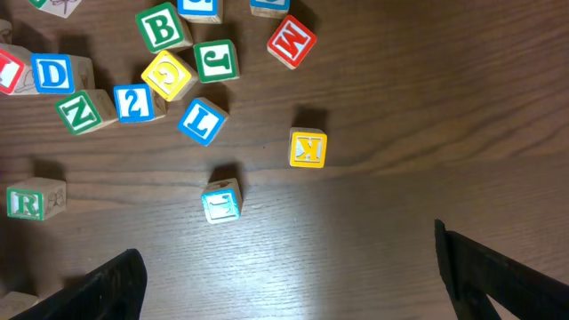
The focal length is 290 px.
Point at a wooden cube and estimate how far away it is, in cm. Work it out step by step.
Location: (36, 196)
Endpoints: (36, 178), (36, 220)
Size in the image = 220 − 178 = 42 px
True size ≈ 3.9 cm
Depth = focal length × true size / size in the image = 290 × 3.9 / 42 = 26.9 cm
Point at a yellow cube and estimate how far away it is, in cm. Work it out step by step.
Location: (171, 76)
Endpoints: (156, 92), (182, 61)
Size in the image = √((182 − 156)² + (92 − 61)²) = 40 px
True size ≈ 3.3 cm
Depth = focal length × true size / size in the image = 290 × 3.3 / 40 = 23.9 cm
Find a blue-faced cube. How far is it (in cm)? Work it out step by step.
Location: (222, 200)
Endpoints: (202, 205), (241, 197)
Size in the image = √((241 − 202)² + (205 − 197)²) = 40 px
True size ≈ 3.5 cm
Depth = focal length × true size / size in the image = 290 × 3.5 / 40 = 25.4 cm
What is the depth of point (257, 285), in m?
0.32
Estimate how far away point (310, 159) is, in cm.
25.2
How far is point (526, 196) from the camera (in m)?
0.30
